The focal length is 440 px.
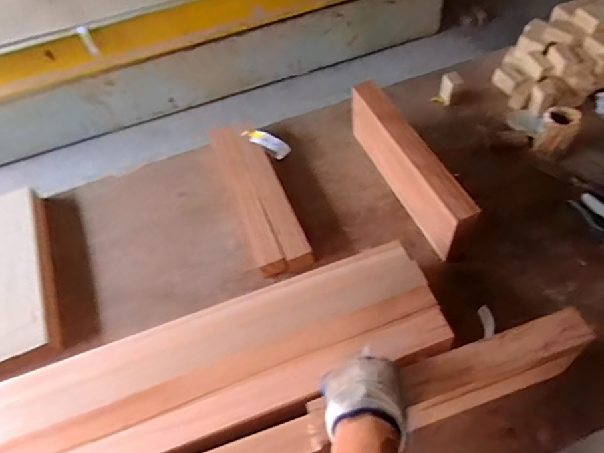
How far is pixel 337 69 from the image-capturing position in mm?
1799

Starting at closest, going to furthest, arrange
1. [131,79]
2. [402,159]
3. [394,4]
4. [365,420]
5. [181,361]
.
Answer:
1. [365,420]
2. [181,361]
3. [402,159]
4. [394,4]
5. [131,79]

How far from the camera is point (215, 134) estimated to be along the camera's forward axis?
968 millimetres

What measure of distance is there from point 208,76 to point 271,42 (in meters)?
0.31

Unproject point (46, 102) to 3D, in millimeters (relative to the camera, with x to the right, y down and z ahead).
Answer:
(-1033, -505, 1832)

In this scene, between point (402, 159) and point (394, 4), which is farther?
point (394, 4)

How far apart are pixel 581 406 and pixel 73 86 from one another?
196.3 cm

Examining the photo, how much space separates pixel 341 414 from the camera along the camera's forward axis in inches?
17.25

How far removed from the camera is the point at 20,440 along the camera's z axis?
0.59 m

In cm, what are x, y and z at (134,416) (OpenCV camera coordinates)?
(-22.4, 25.6, 60.5)

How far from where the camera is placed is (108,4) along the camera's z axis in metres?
2.00

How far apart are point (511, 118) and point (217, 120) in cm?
143.1

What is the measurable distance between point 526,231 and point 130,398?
696 millimetres

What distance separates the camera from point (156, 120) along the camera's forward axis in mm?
1978

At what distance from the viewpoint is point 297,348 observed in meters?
0.64

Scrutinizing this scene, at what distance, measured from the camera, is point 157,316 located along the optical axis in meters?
0.77

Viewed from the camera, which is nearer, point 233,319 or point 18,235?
point 233,319

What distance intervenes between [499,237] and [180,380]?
0.58m

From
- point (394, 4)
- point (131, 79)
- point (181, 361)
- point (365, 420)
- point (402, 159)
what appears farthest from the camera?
point (131, 79)

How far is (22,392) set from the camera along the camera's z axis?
62.3cm

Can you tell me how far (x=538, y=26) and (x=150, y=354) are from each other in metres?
0.91

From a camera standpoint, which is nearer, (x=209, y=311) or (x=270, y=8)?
(x=209, y=311)

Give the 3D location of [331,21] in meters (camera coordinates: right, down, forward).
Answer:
(0.115, -0.788, 1.683)
